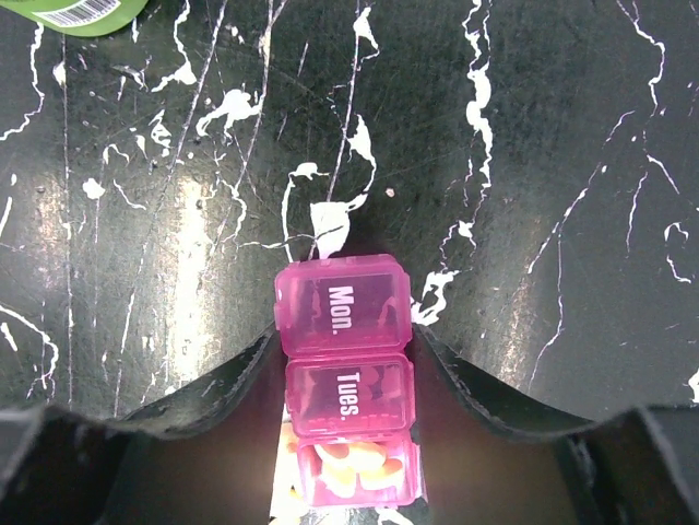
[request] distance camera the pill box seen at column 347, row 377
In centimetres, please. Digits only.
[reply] 13.2
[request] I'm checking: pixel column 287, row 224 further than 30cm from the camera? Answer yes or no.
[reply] no
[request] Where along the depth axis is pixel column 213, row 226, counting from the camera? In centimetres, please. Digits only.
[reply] 14.4
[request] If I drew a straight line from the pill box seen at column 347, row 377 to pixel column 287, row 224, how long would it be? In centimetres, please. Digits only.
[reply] 5.4
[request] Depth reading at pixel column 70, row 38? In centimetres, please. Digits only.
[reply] 13.1
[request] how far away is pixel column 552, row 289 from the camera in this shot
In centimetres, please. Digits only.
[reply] 14.9
